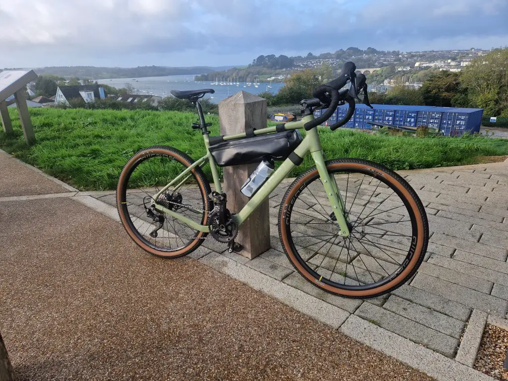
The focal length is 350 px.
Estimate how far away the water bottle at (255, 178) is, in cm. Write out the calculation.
Endpoints: (272, 160), (244, 195)
Actual span ≈ 32.0 cm
Apparent span = √((272 - 244)² + (195 - 160)²) = 45 px
Distance = focal length × actual span / apparent span = 350 × 32.0 / 45 = 248.9 cm
